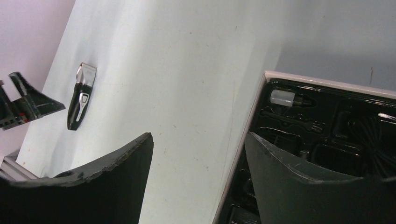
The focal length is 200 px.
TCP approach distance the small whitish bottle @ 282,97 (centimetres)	12
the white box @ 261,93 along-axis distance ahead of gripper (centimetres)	13
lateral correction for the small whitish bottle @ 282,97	right
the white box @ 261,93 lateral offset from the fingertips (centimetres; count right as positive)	9
